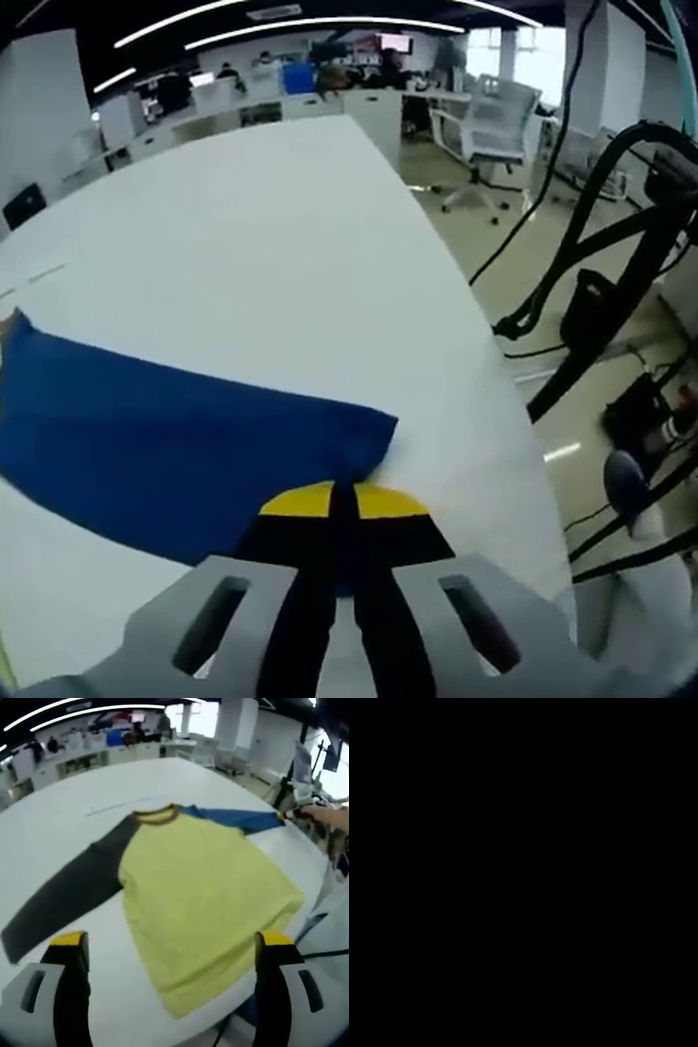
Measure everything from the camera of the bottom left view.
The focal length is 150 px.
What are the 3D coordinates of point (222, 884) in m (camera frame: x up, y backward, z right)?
(-0.023, -0.285, 0.092)

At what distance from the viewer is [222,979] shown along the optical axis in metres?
0.182

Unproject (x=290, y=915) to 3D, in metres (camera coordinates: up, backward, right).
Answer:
(-0.093, -0.254, 0.249)

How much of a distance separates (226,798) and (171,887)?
0.463 m

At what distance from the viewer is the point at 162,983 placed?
174mm

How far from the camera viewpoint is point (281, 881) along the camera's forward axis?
30.3 centimetres

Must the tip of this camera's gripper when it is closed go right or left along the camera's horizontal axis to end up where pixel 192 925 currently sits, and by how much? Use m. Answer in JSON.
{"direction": "right", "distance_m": 0.034}

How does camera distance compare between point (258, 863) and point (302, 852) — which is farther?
point (302, 852)

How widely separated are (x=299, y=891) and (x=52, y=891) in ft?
1.833

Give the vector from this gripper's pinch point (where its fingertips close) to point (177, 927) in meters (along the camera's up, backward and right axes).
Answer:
(-0.037, -0.103, 0.011)

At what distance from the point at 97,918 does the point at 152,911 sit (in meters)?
0.093

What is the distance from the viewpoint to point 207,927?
23.1 cm

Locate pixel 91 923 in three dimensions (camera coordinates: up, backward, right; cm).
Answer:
(-8.5, -21.7, -13.5)

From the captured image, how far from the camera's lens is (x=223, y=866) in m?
0.313

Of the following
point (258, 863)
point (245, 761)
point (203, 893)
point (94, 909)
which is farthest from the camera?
point (245, 761)

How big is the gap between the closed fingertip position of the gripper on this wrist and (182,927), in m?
0.112

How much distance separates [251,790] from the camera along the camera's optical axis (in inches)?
109.30

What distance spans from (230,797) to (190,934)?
0.560 m

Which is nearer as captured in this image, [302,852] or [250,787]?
[302,852]

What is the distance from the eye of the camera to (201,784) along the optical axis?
0.607 meters

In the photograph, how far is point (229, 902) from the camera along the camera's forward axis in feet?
0.863

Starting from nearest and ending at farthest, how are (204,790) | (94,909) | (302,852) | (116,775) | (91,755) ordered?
1. (94,909)
2. (302,852)
3. (204,790)
4. (116,775)
5. (91,755)

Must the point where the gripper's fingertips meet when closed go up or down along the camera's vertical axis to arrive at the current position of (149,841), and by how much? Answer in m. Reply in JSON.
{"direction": "up", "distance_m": 0.115}

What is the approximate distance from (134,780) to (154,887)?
1.800ft

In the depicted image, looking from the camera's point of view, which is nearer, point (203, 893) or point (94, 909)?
point (94, 909)

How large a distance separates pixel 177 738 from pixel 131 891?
3.938 meters

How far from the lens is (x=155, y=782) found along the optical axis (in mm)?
567
